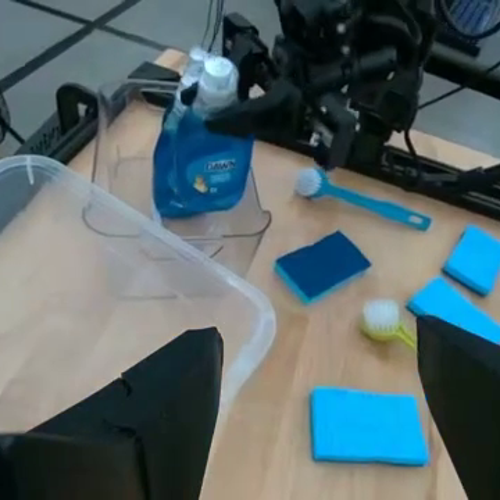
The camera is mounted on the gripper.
**Question:** Would you say the yellow brush near x=382, y=327 is less than 20cm from the gripper's fingertips? Return a boolean.
**Answer:** false

**Question:** sideways move needed to align with the blue sponge near x=367, y=422, in cm? No need to be exact.
**Answer:** 7cm right

**Question:** How much farther forward along the approach axis is the blue sponge near x=367, y=422 than the fingertips, in cm? No need to be exact.
**Answer:** about 24cm

